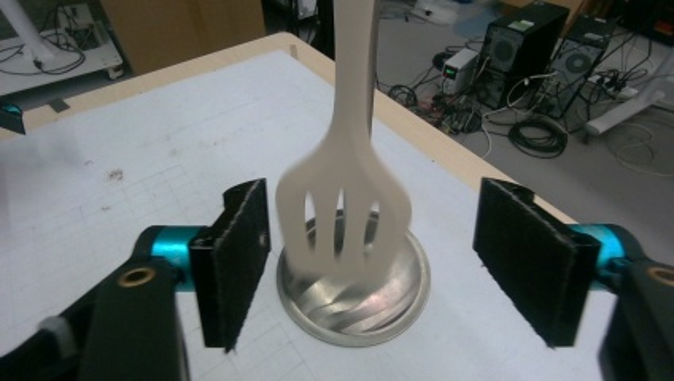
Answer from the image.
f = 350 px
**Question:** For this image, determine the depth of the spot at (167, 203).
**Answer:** Around 39.9 cm

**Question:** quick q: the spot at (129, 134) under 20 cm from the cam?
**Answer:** Nope

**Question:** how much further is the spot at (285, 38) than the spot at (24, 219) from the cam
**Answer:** Around 33.2 cm

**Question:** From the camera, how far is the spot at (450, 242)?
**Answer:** Around 35.8 cm

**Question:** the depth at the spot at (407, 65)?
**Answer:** Around 190.7 cm

